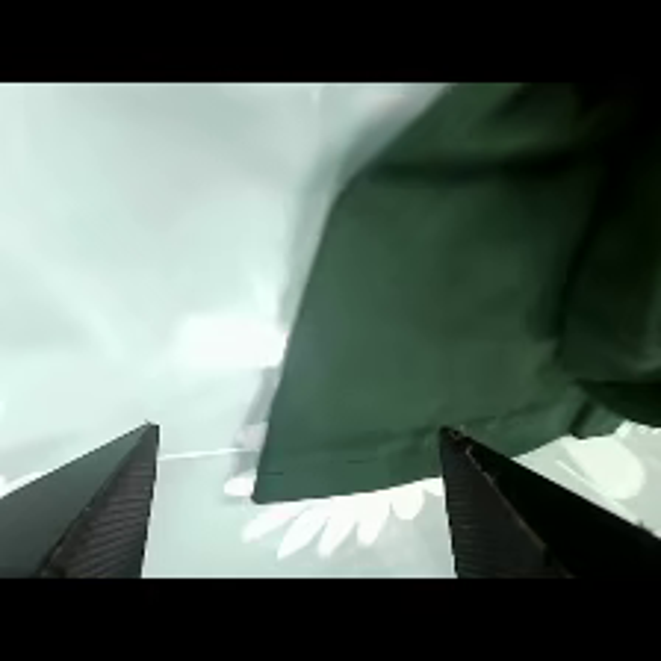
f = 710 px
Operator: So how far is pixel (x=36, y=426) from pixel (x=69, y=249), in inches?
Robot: about 2.0 in
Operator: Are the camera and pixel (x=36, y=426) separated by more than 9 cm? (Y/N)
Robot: Y
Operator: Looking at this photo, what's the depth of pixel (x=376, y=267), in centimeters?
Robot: about 20.7 cm
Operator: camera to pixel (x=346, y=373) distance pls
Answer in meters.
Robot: about 0.224 m
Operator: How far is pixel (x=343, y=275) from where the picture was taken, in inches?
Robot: about 8.0 in
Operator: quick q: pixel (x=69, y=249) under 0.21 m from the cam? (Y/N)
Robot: Y
